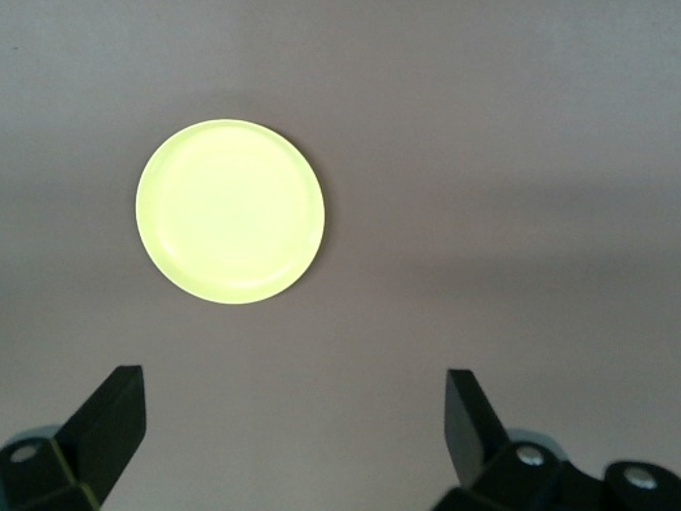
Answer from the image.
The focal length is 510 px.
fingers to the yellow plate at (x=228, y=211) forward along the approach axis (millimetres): 353
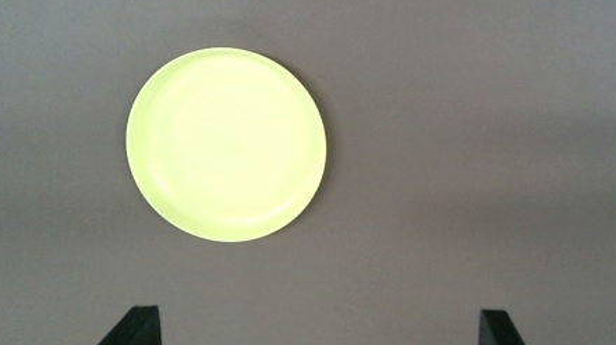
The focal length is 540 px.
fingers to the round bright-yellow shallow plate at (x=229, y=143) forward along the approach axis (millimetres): 354
